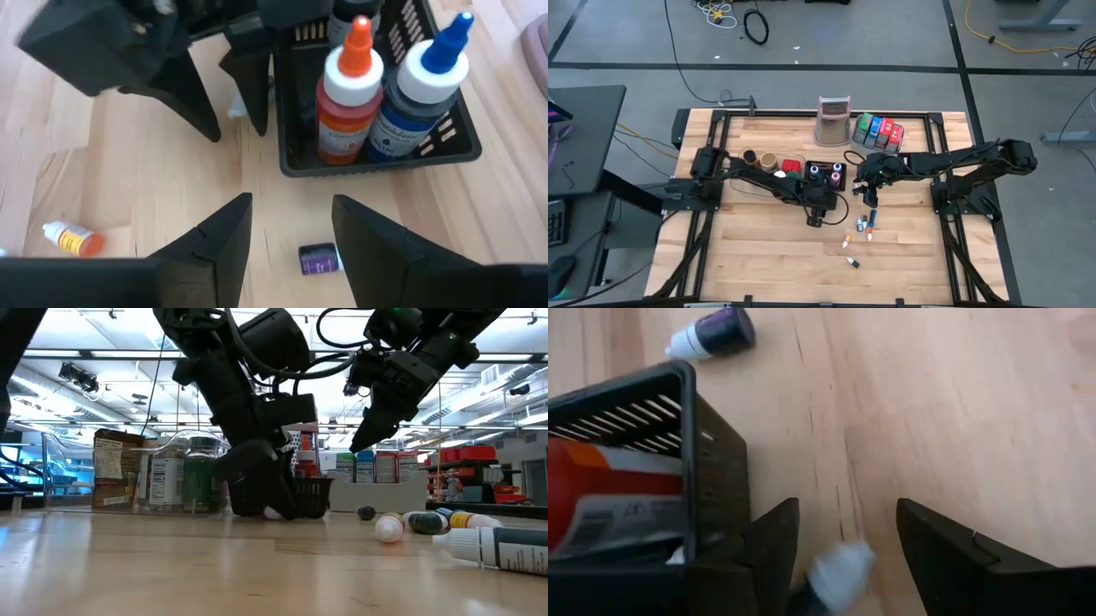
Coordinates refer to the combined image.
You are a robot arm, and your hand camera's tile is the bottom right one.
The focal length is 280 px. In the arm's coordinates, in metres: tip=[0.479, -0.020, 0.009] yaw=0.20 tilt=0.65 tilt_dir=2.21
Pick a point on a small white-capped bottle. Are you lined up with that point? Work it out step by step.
Small white-capped bottle: at (839, 566)
Going straight down, the gripper lands at: (854, 514)
Error right in the picture ~ -0.007 m
Error up in the picture ~ -0.021 m
Picture right, in the arm's axes = (cos(yaw), sin(yaw)) = (cos(0.20), sin(0.20)) = (0.980, 0.199)
Picture up, in the arm's axes = (-sin(yaw), cos(yaw)) = (-0.199, 0.980)
Move = error right * picture right + error up * picture up = -0.007 * (0.980, 0.199) + (-0.021) * (-0.199, 0.980) = (-0.003, -0.022) m
Goal = tip + move = (0.479, -0.020) + (-0.003, -0.022) = (0.476, -0.042) m
Length of the move = sqrt((-0.003)**2 + (-0.022)**2) = 0.022 m
Lined up (within 0.02 m)? 0.022 >= 0.02, so no
